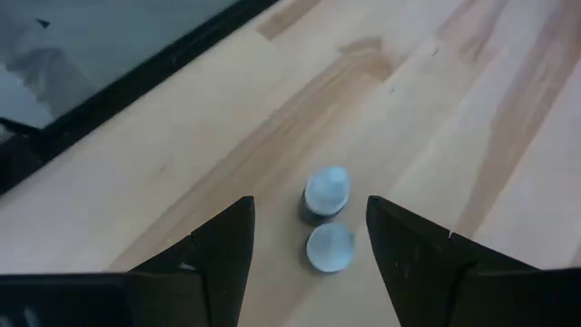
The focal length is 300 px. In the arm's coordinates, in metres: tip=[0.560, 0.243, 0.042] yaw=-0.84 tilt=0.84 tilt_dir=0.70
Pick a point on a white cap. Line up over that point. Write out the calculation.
White cap: pixel (329, 183)
Where the gripper would land: (307, 238)
Offset right in the picture ~ 0.006 m
Offset up in the picture ~ 0.011 m
Picture right, in the arm's axes = (cos(yaw), sin(yaw)) = (cos(-0.84), sin(-0.84)) = (0.667, -0.745)
Picture up, in the arm's axes = (-sin(yaw), cos(yaw)) = (0.745, 0.667)
Move = offset right * picture right + offset up * picture up = 0.006 * (0.667, -0.745) + 0.011 * (0.745, 0.667) = (0.012, 0.003) m
Target = tip + move = (0.560, 0.243) + (0.012, 0.003) = (0.572, 0.246) m
Length of the move = sqrt(0.012**2 + 0.003**2) = 0.012 m
Lined up before the move (within 0.02 m)? 0.012 < 0.02, so yes
